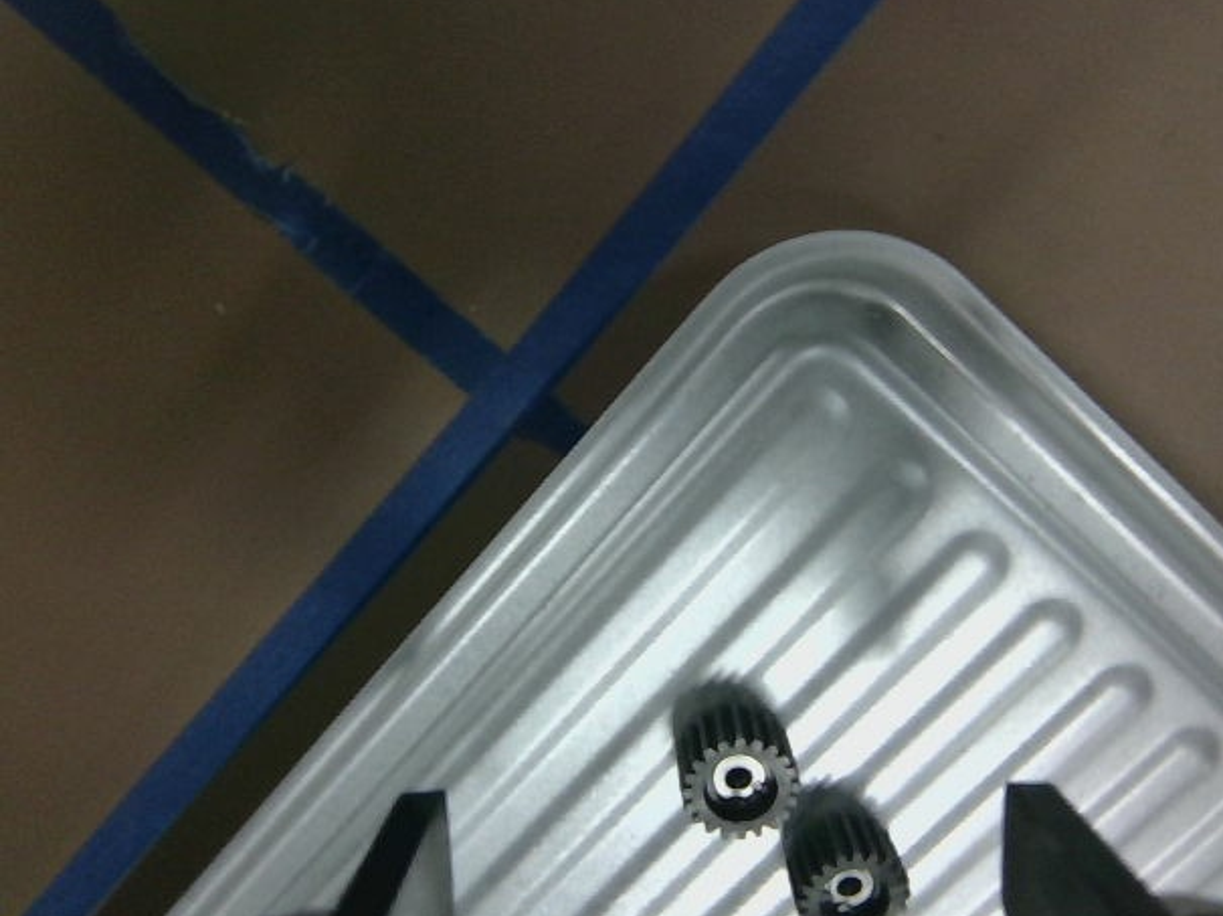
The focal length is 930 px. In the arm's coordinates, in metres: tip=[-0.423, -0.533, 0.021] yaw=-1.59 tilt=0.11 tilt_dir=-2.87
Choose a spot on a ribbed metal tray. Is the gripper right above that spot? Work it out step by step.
Ribbed metal tray: at (852, 504)
Going straight down, the gripper lands at: (717, 790)
Error right in the picture ≈ 0.025 m
Error up in the picture ≈ 0.051 m
Picture right, in the arm's axes = (cos(yaw), sin(yaw)) = (cos(-1.59), sin(-1.59)) = (-0.019, -1.000)
Picture up, in the arm's axes = (-sin(yaw), cos(yaw)) = (1.000, -0.019)
Move = error right · picture right + error up · picture up = 0.025 · (-0.019, -1.000) + 0.051 · (1.000, -0.019) = (0.051, -0.026) m
Goal = tip + move = (-0.423, -0.533) + (0.051, -0.026) = (-0.372, -0.559) m
Length of the move = √(0.051² + (-0.026)²) = 0.057 m
Lined up (within 0.02 m)? 0.057 ≥ 0.02, so no
